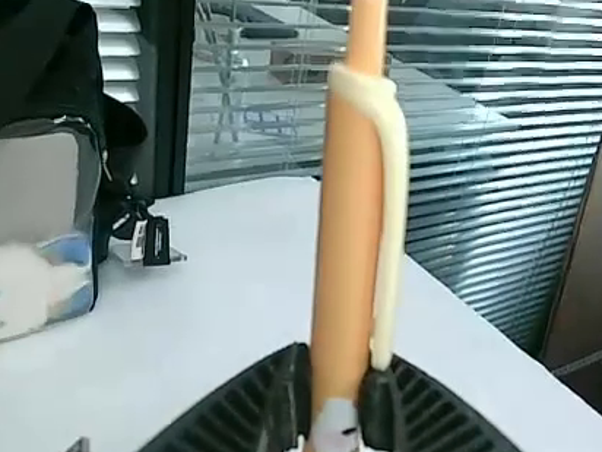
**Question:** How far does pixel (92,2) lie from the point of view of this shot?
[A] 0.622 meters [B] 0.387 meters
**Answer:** A

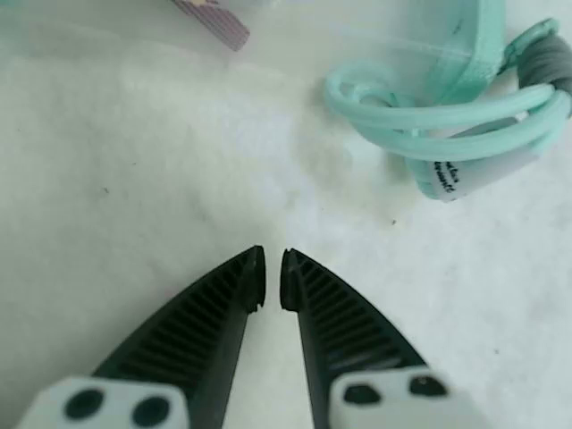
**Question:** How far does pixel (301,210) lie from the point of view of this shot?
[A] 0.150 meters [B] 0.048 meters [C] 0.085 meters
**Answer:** A

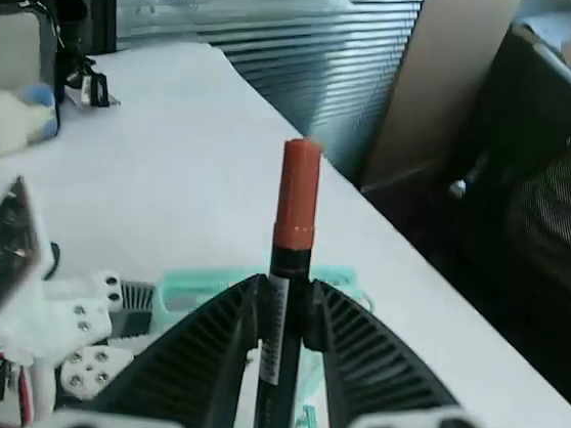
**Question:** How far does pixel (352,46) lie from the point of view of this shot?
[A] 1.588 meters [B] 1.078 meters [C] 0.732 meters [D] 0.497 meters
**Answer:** B

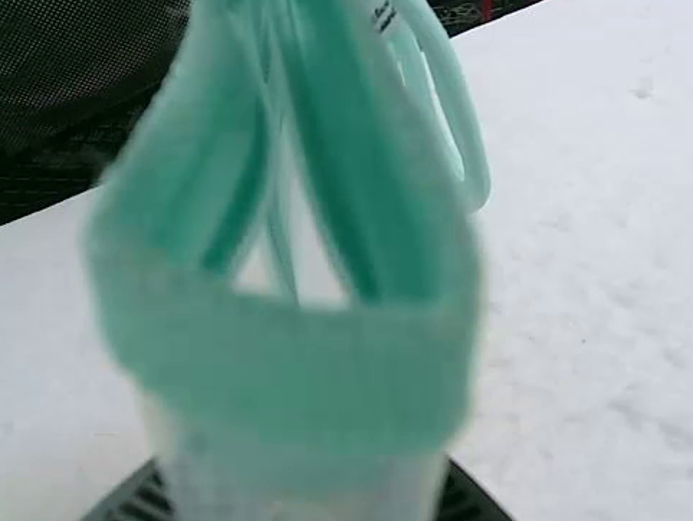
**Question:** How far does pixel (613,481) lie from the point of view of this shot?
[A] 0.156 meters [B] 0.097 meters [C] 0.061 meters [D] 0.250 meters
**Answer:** D

